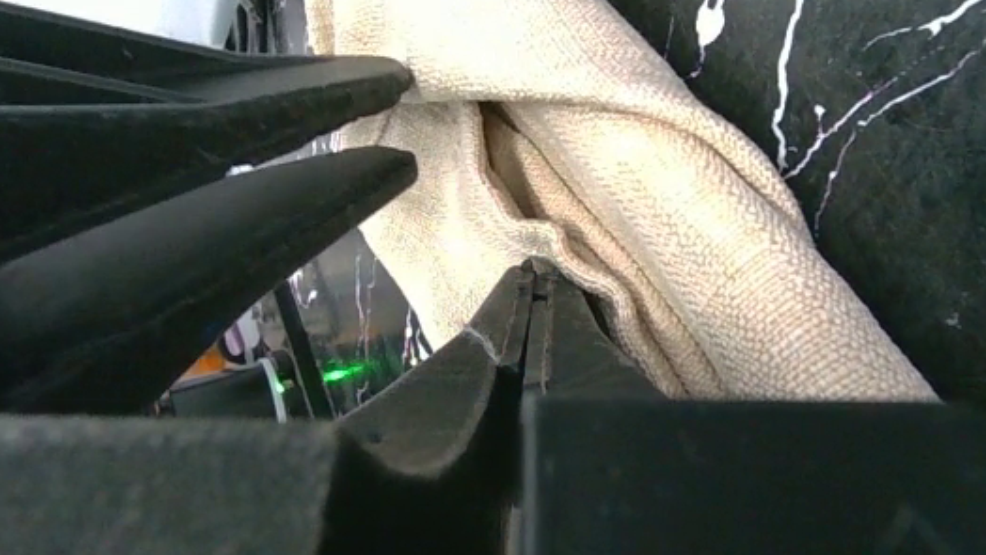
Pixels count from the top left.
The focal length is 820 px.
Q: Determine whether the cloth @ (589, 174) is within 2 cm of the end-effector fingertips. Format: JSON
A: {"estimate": false}
